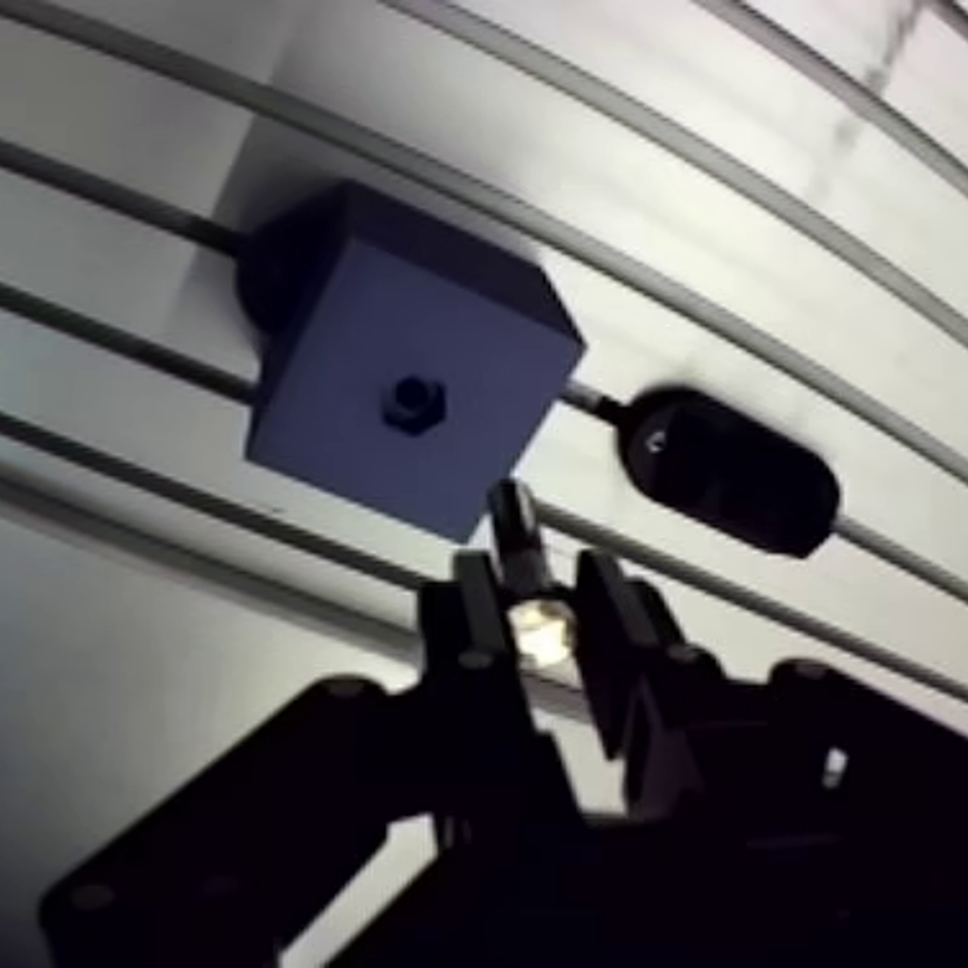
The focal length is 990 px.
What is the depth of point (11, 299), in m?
0.338
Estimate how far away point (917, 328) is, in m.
0.340
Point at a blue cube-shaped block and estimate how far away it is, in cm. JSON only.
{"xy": [382, 310], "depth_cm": 26.5}
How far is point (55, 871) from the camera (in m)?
0.482
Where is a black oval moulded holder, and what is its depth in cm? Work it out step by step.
Location: (732, 469)
Edge pixels: (694, 518), (742, 412)
Apparent size = sqrt((742 - 694)^2 + (518 - 412)^2) = 116 px
Actual size: about 4.5 cm
Distance from the camera = focal length * actual size / apparent size = 990 * 4.5 / 116 = 38.4 cm
